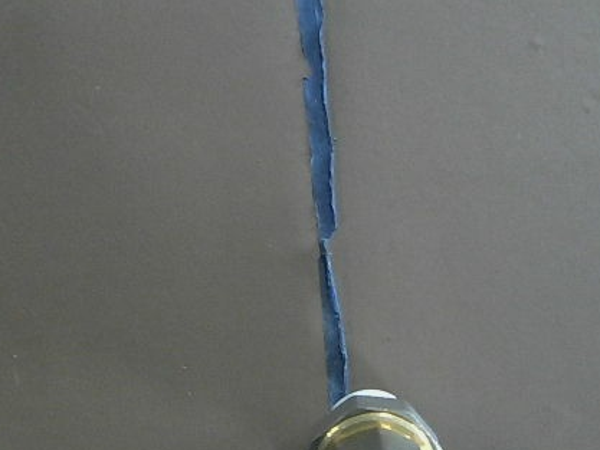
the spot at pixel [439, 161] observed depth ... 24cm
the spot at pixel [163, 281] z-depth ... 24cm
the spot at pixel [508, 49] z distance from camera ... 24cm
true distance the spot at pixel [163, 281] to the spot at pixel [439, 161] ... 11cm
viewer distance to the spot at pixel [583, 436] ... 24cm
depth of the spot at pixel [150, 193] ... 23cm
